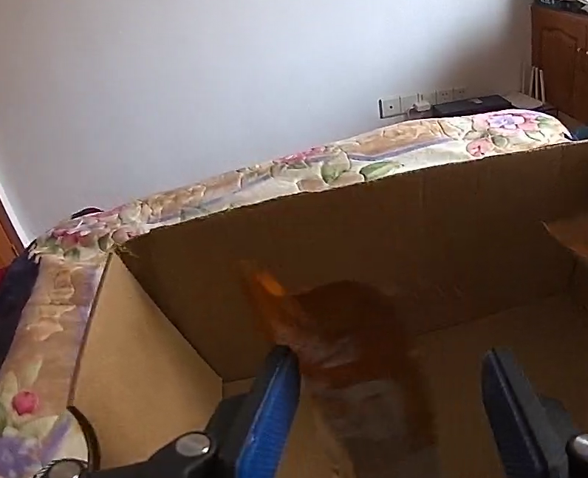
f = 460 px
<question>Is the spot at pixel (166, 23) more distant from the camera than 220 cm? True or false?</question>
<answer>false</answer>
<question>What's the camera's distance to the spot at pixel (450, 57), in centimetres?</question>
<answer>about 175.8 cm</answer>
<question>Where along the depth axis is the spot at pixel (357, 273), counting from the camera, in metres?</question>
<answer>about 0.261 m</answer>
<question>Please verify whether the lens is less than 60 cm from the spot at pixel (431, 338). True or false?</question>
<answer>true</answer>
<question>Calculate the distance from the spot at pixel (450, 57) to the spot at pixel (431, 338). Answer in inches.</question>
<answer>about 70.4 in</answer>
